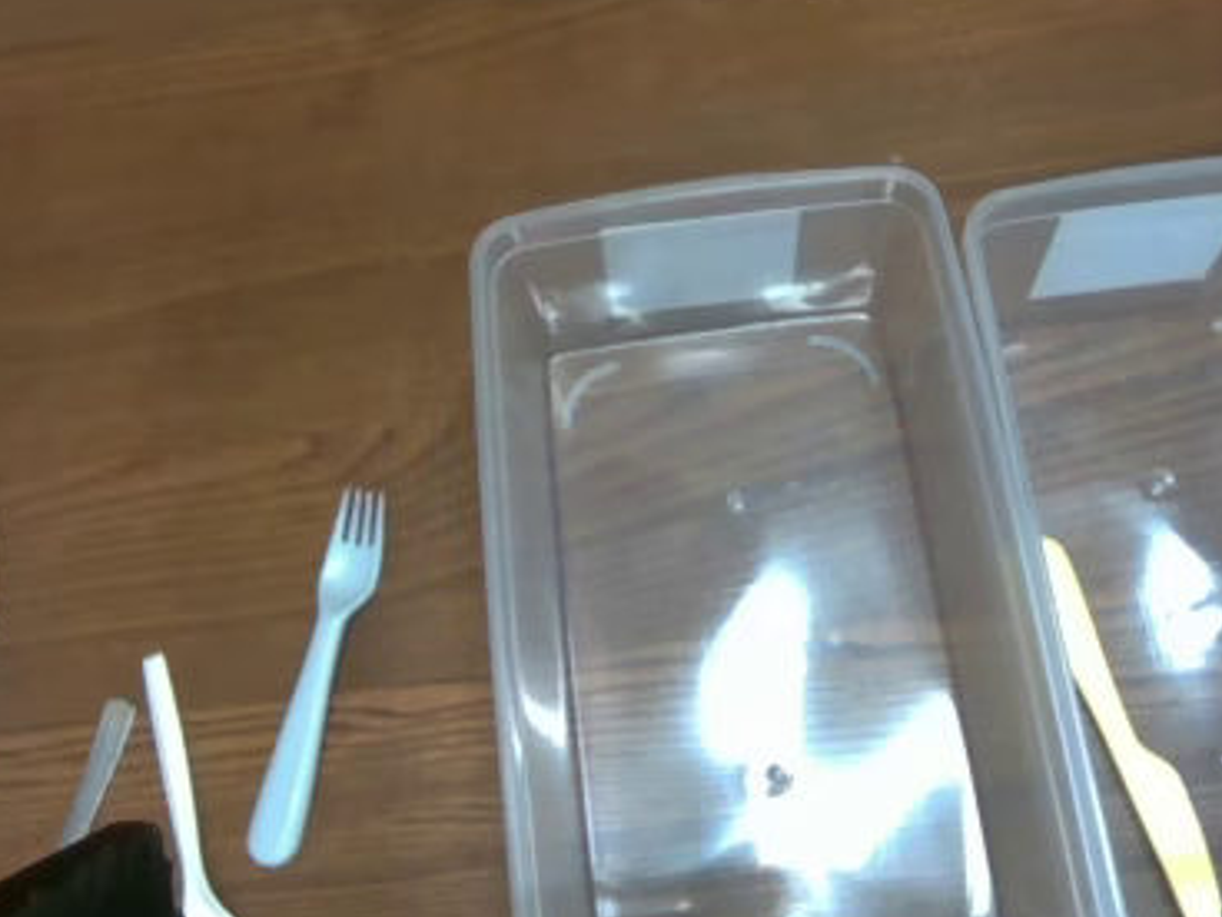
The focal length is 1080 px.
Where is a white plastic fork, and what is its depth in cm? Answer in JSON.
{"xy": [350, 573], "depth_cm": 47.5}
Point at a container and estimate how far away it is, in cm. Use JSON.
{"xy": [815, 892], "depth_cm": 43.0}
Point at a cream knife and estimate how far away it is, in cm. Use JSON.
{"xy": [1153, 782], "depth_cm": 43.3}
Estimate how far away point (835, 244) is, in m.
0.457
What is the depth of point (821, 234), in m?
0.448
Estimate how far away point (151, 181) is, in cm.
55.2
